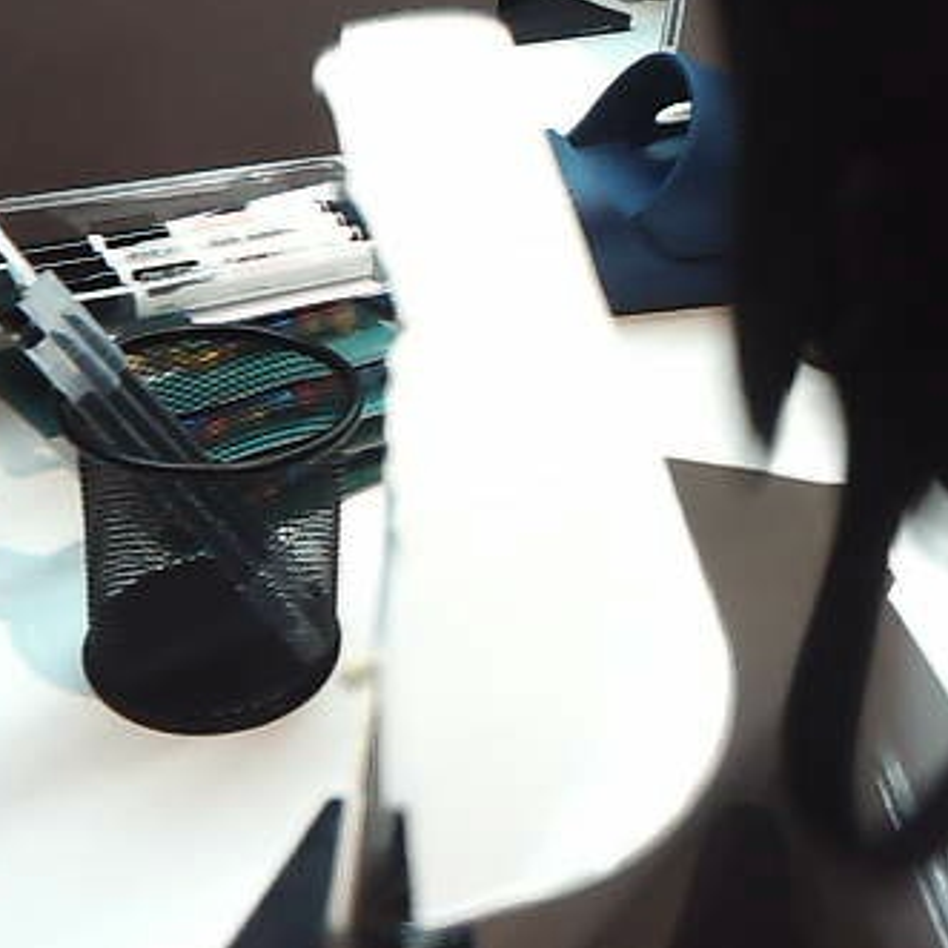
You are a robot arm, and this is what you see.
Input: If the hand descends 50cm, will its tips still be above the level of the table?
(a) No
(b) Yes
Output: a
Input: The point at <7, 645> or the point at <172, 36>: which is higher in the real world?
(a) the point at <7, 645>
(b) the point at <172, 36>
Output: b
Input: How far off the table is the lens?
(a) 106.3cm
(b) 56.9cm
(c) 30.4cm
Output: c
